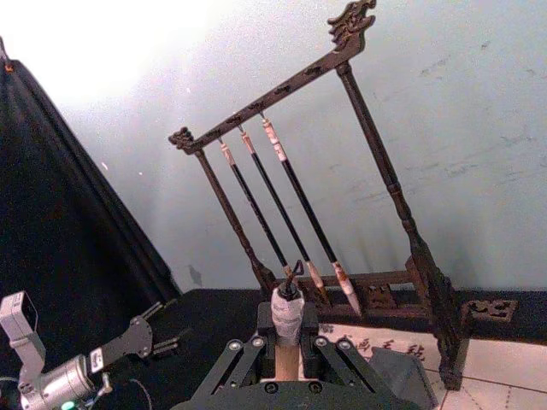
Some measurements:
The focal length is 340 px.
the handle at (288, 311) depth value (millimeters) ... 139
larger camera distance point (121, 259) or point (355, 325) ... point (121, 259)
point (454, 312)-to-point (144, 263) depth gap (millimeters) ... 669
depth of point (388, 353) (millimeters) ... 328
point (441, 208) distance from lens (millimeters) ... 424
